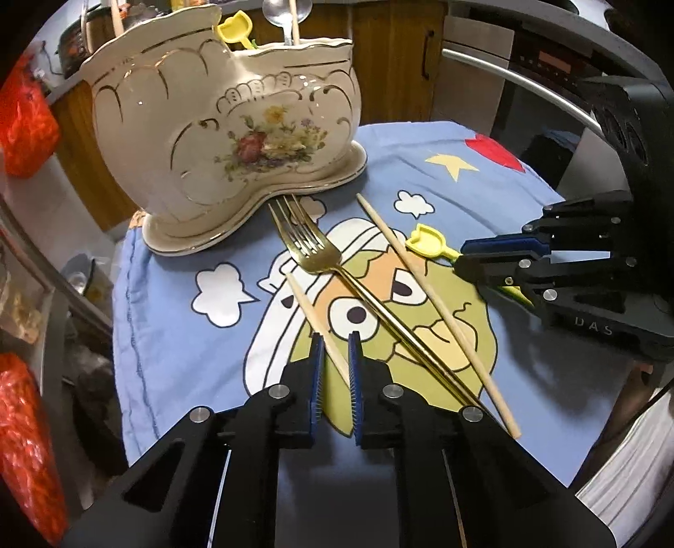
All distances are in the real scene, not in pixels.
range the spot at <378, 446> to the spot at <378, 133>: 29 cm.
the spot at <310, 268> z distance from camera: 16 cm.
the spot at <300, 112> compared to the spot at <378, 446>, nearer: The spot at <378, 446>.
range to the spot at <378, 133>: 26 cm.
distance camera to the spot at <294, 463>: 9 cm.
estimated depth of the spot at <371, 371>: 9 cm.
